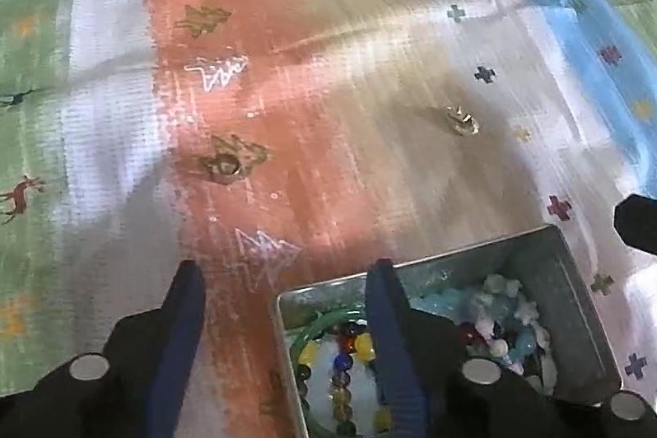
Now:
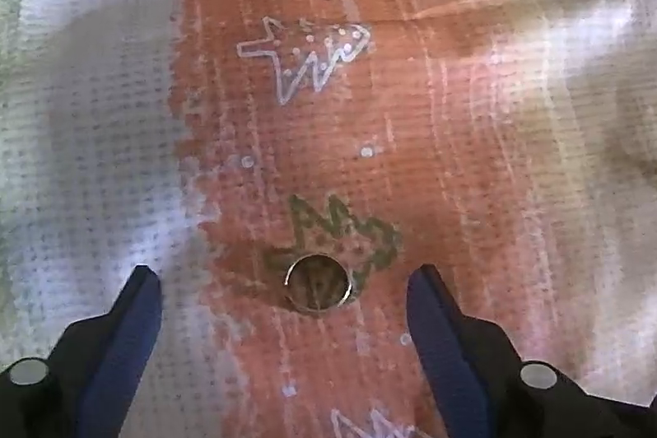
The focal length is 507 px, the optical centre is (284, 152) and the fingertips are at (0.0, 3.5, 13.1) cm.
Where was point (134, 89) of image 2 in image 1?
[134, 85]
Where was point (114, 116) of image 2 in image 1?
[125, 97]
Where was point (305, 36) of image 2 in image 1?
[217, 61]
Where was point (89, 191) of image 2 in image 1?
[111, 132]
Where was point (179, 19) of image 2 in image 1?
[155, 59]
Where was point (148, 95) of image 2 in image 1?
[142, 87]
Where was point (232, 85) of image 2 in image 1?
[182, 82]
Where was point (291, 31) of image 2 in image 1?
[210, 60]
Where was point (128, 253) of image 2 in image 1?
[130, 160]
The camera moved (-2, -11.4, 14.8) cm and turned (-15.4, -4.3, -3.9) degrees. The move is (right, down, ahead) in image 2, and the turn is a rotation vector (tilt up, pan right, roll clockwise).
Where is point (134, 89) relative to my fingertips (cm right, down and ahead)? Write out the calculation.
Match in image 1: (134, 85)
Lens distortion: small
Without the rotation = (134, 85) rotated by (15.4, 4.3, 3.9) degrees = (175, -69)
Parallax in y = -69 - 89 = -158 px
Pixels from centre = -69 - 152 = -221 px
Depth = (focal length × move down - pixels from centre × move ahead) / parallax = (507 × (-11.4) - (-221) × 14.8) / (-158) = (-5779.8 - (-3270.8)) / (-158) = -2509 / (-158) = 15.9 cm
Right of the camera ≈ -4.9 cm
Down from the camera ≈ -2.1 cm
From the fingertips = (right, down, depth) - fingertips = (-4.9, -2.1, 15.9) - (0.0, 3.5, 13.1) = (-4.9, -5.6, 2.8) cm
Would the fingertips close on that exact spot? no
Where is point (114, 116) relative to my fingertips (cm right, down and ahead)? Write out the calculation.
Match in image 1: (125, 97)
Lens distortion: small
Without the rotation = (125, 97) rotated by (15.4, 4.3, 3.9) degrees = (165, -56)
Parallax in y = -56 - 116 = -172 px
Pixels from centre = -56 - 152 = -208 px
Depth = (focal length × move down - pixels from centre × move ahead) / parallax = (507 × (-11.4) - (-208) × 14.8) / (-172) = (-5779.8 - (-3078.4)) / (-172) = -2701.4 / (-172) = 15.7 cm
Right of the camera ≈ -5.5 cm
Down from the camera ≈ -1.2 cm
From the fingertips = (right, down, depth) - fingertips = (-5.5, -1.2, 15.7) - (0.0, 3.5, 13.1) = (-5.5, -4.7, 2.6) cm
Would the fingertips close on that exact spot? no
